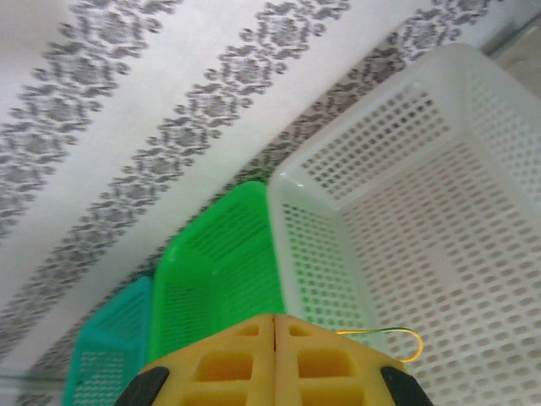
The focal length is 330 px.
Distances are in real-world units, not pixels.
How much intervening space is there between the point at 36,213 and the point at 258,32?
1.301 ft

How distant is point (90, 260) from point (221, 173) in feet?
0.931

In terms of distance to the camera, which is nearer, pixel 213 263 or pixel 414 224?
pixel 414 224

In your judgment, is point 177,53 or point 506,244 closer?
point 506,244

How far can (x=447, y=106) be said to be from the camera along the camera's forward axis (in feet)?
1.193

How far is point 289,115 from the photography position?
1.466ft

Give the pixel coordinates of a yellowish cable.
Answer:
(380, 331)

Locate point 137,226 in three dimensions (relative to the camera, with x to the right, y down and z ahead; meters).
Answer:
(-0.214, 0.032, 0.534)

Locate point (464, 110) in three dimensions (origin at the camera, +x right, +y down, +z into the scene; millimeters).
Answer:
(209, -104, 355)

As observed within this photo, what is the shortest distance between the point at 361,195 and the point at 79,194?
39.4 centimetres

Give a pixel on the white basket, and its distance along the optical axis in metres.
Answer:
(313, 254), 0.387 metres

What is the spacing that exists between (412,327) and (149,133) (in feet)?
1.247

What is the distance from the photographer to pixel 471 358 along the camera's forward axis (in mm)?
291

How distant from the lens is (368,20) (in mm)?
378

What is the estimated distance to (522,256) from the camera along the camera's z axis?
0.297m

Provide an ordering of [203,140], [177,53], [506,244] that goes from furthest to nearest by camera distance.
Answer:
1. [203,140]
2. [177,53]
3. [506,244]

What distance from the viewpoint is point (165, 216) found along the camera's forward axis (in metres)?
0.531

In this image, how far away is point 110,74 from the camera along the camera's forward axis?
363 mm

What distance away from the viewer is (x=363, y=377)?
0.060 metres
